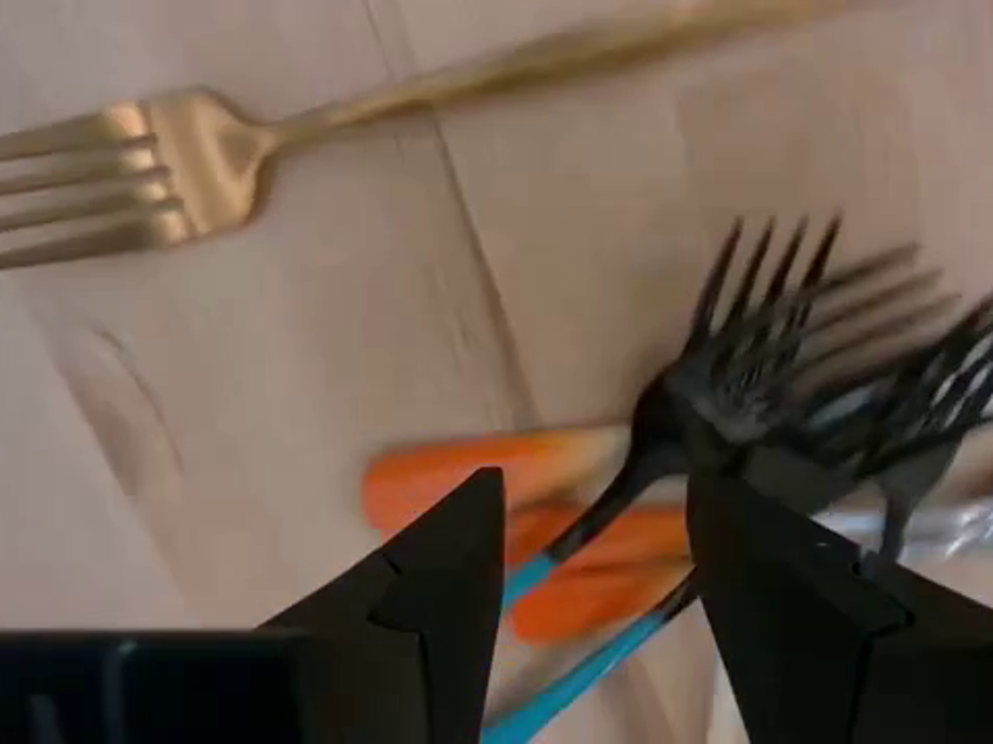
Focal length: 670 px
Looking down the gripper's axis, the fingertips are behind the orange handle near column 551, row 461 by 3.9 centimetres.
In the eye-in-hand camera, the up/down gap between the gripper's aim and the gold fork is 5.1 centimetres up.
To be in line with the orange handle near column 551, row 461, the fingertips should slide 0.9 centimetres to the left.
